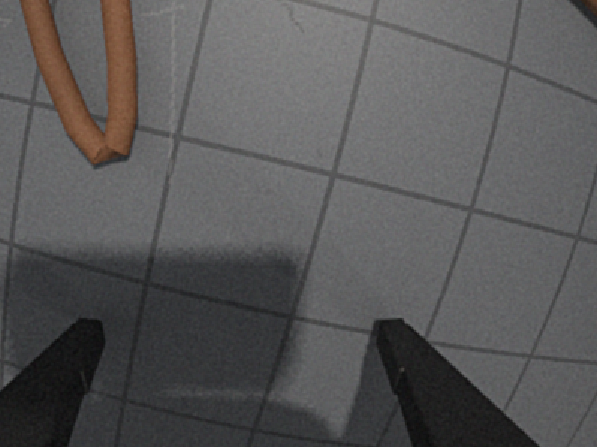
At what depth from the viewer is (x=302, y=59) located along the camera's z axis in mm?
106

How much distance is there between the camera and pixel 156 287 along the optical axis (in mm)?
116

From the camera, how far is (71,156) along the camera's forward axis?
10.6 cm

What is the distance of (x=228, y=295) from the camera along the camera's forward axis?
11.8cm

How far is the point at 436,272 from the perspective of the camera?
0.400ft

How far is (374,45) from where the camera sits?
10.6cm

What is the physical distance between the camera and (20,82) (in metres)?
0.100

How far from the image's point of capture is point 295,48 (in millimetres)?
105
